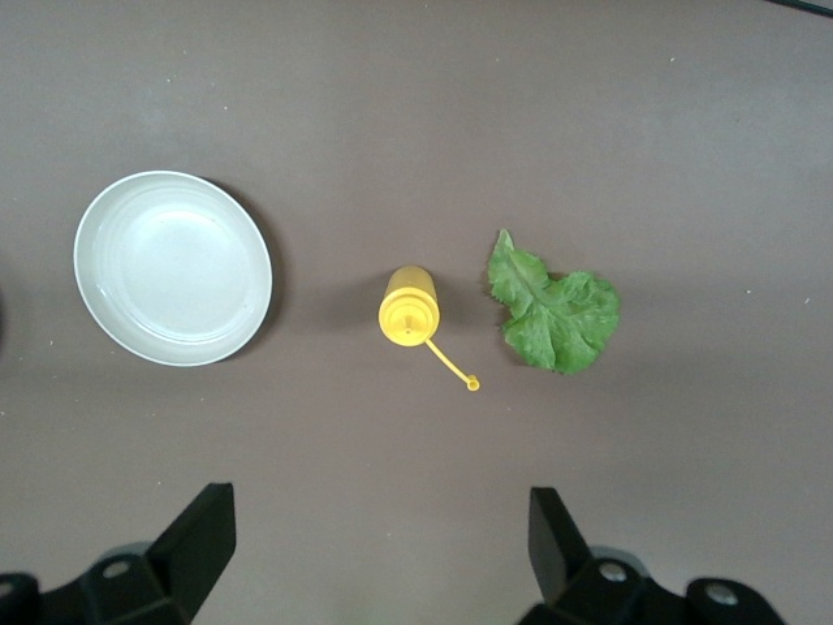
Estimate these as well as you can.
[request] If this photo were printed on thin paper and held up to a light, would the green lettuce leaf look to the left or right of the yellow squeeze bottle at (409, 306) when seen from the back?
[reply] Left.
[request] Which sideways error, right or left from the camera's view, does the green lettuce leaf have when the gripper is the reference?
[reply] Right.
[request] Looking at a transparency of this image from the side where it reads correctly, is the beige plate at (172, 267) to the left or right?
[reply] Left.
